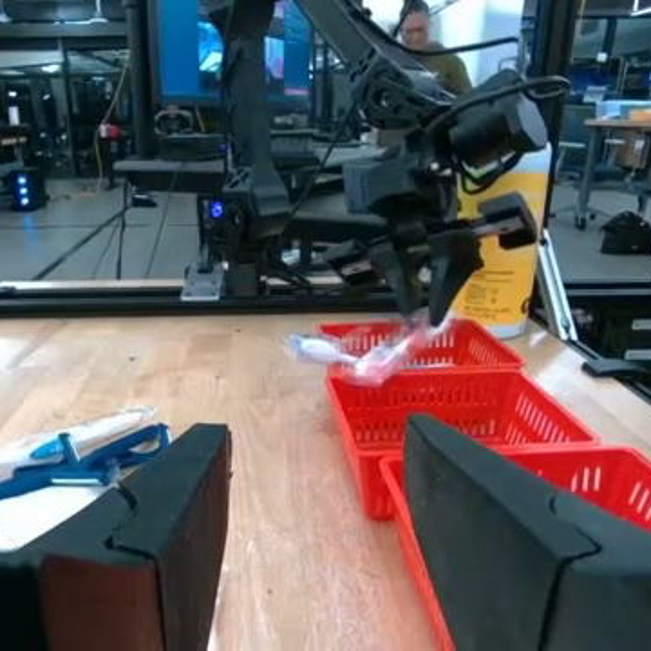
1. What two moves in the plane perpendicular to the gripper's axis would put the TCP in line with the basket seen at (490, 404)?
right: 16.9 centimetres; down: 15.4 centimetres
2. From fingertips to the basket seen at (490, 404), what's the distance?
38.9 centimetres
